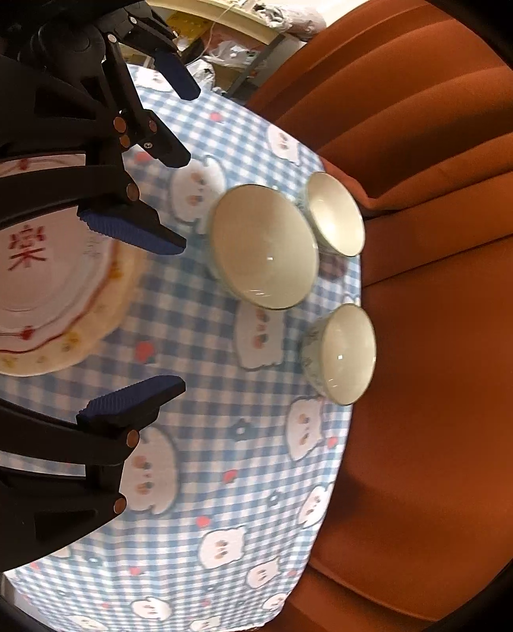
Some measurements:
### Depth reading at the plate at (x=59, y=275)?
6.3 inches.

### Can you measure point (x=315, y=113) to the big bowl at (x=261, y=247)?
22.6 inches.

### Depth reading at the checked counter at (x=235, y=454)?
10.2 inches.

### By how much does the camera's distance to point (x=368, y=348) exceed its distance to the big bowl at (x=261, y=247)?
1.6 inches.

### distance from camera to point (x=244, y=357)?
10.9 inches.

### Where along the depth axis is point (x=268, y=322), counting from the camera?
11.8 inches.

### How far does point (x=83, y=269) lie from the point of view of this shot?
6.4 inches.

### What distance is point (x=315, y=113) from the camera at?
19.3 inches.

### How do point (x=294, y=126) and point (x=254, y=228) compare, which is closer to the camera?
Point (x=254, y=228).

